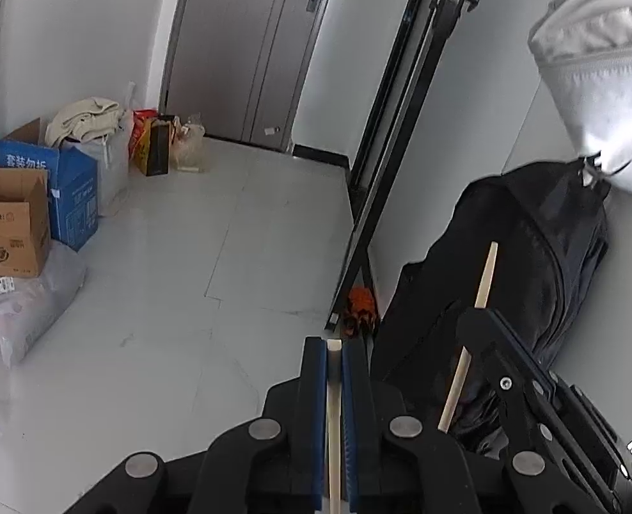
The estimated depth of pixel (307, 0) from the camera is one hundred eighty-nine centimetres.
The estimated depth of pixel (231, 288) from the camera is one hundred twenty-three centimetres.
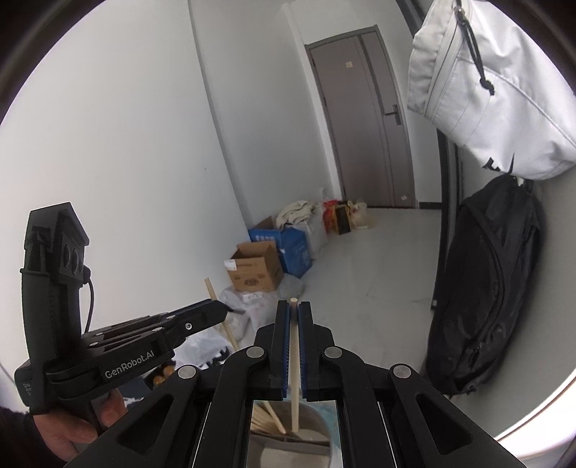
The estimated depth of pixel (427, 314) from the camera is ninety-one centimetres.
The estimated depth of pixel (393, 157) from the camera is one hundred ninety-seven centimetres.
